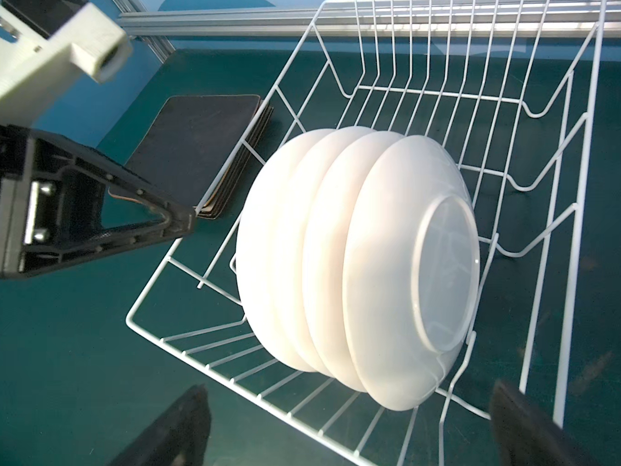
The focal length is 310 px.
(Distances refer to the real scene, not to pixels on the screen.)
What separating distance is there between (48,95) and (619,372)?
45.6cm

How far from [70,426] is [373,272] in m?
0.446

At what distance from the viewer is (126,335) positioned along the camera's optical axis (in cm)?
44.4

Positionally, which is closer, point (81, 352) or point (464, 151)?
point (464, 151)

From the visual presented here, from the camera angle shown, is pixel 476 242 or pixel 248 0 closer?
pixel 476 242

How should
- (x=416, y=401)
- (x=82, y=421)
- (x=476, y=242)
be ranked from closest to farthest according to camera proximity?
1. (x=416, y=401)
2. (x=476, y=242)
3. (x=82, y=421)

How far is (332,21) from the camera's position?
1.510 feet

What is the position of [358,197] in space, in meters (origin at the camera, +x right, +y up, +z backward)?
(0.031, 0.021, -0.188)

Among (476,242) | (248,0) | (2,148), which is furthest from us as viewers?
(248,0)

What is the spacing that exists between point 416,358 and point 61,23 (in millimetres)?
276

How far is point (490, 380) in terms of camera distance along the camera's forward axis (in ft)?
0.902

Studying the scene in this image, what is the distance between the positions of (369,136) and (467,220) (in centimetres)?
10.5

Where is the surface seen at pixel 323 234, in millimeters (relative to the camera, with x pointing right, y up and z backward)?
(9, 0, -191)

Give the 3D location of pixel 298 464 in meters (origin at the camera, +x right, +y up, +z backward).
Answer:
(-0.009, -0.207, -0.305)

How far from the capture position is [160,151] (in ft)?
1.714

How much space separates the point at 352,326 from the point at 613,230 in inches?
12.15

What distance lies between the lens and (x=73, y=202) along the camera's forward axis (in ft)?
0.618

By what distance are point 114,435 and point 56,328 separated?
0.649 feet

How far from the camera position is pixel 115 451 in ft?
1.250

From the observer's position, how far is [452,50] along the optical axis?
1.390 ft

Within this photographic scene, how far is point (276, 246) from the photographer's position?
0.203 meters

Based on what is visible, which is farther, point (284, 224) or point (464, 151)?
point (464, 151)

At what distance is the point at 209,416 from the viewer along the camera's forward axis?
102 millimetres
